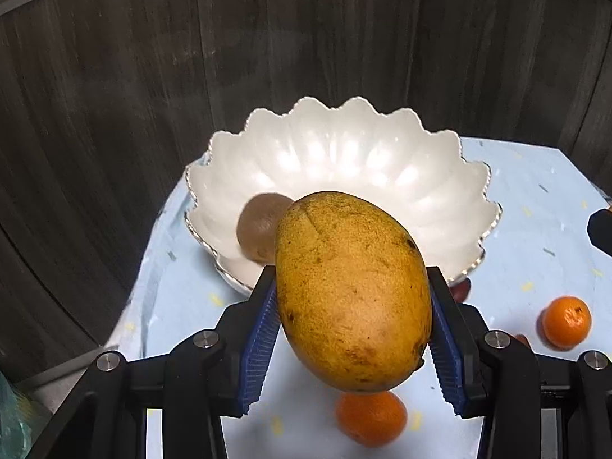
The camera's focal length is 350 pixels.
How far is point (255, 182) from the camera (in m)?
0.36
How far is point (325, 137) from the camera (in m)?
0.41
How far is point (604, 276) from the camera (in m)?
0.29
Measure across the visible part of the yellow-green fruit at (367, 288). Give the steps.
True size: about 4.4 cm
Edges: (278, 299), (428, 282)
Size in pixels = sqrt((428 - 278)^2 + (299 - 282)^2) = 151 px
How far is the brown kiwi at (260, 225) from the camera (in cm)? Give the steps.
True size: about 5.8 cm
Edges: (250, 259), (271, 193)
Size in pixels = sqrt((271 - 250)^2 + (259 - 193)^2) = 69 px
Depth = focal length * true size / size in pixels = 350 * 5.8 / 69 = 29.4 cm
